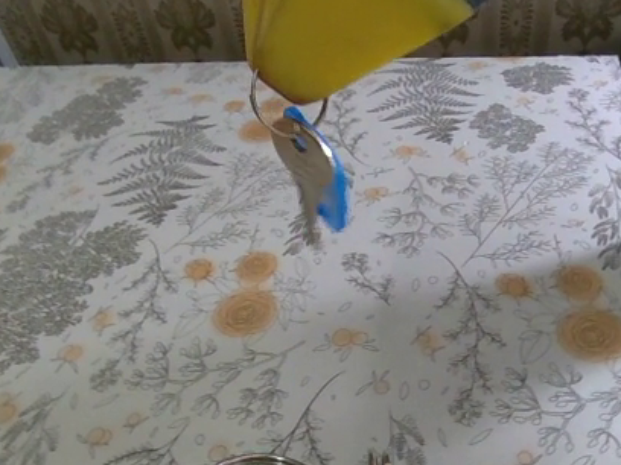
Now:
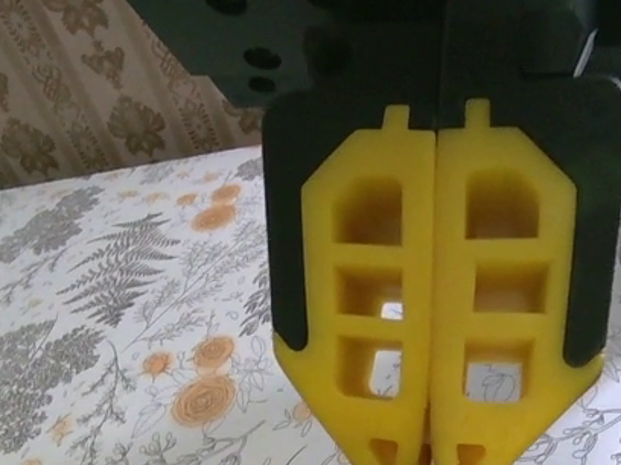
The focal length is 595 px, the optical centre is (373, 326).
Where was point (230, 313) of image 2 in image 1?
[275, 230]
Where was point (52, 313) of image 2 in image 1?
[93, 204]
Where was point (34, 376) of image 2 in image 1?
[74, 264]
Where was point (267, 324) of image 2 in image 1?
[311, 247]
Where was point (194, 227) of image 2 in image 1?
[241, 136]
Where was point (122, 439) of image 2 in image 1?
[163, 339]
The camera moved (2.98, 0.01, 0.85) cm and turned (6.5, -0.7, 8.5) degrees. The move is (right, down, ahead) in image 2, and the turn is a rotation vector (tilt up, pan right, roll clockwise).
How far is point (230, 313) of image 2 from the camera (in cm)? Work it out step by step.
Same point in image 1: (275, 230)
Lens distortion: small
With the camera's turn undone = (275, 230) rotated by (-6.5, 0.7, -8.5) degrees = (275, 313)
Disparity in x = 275 - 230 = 45 px
Pixels from centre = 275 - 373 = -98 px
Depth = (focal length × move right - pixels from centre × move ahead) / disparity = (595 × 2.98 - (-98) × 0.85) / 45 = (1773.1 - (-83.3)) / 45 = 1856.4 / 45 = 41.3 cm
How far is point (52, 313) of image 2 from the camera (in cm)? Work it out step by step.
Same point in image 1: (93, 204)
Lens distortion: small
With the camera's turn undone = (93, 204) rotated by (-6.5, 0.7, -8.5) degrees = (96, 314)
Disparity in x = 96 - 52 = 44 px
Pixels from centre = 96 - 373 = -277 px
Depth = (focal length × move right - pixels from centre × move ahead) / disparity = (595 × 2.98 - (-277) × 0.85) / 44 = (1773.1 - (-235.45)) / 44 = 2008.55 / 44 = 45.6 cm
